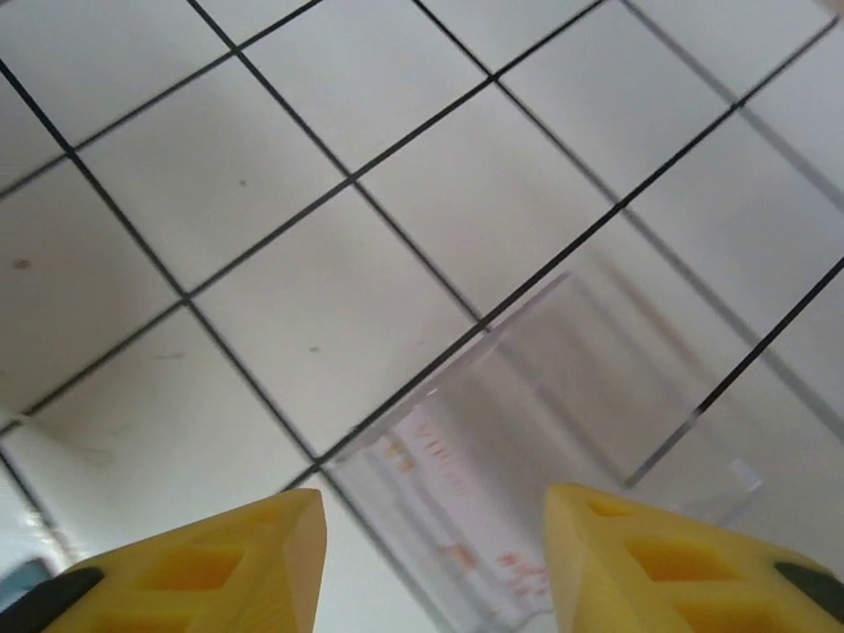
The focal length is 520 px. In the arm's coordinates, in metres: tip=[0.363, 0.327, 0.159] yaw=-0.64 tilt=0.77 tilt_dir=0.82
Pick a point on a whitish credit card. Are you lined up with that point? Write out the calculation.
Whitish credit card: at (455, 529)
Spot straight below the gripper: (396, 497)
Gap right in the image: about 0.025 m
Gap up in the image: about -0.013 m
Image right, in the arm's axes = (cos(yaw), sin(yaw)) = (cos(-0.64), sin(-0.64)) = (0.802, -0.597)
Image up, in the arm's axes = (-sin(yaw), cos(yaw)) = (0.597, 0.802)
Move = gap right * image right + gap up * image up = 0.025 * (0.802, -0.597) + (-0.013) * (0.597, 0.802) = (0.012, -0.025) m
New position = tip + move = (0.363, 0.327) + (0.012, -0.025) = (0.375, 0.302) m
Distance to move = sqrt(0.012^2 + (-0.025)^2) = 0.028 m
Lined up (within 0.02 m)? 0.028 >= 0.02, so no
